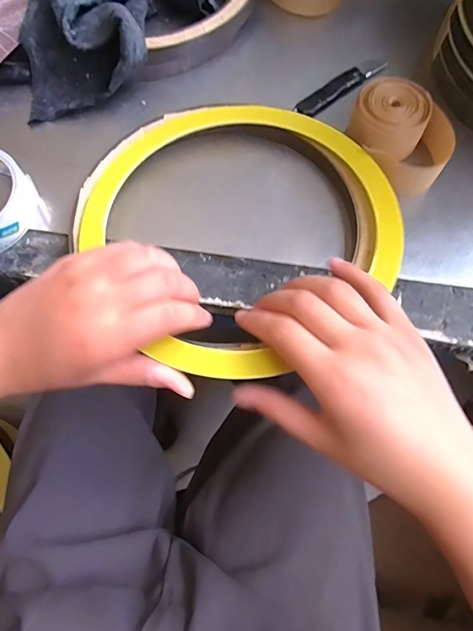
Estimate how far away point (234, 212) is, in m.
0.282
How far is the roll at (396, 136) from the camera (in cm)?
31.4
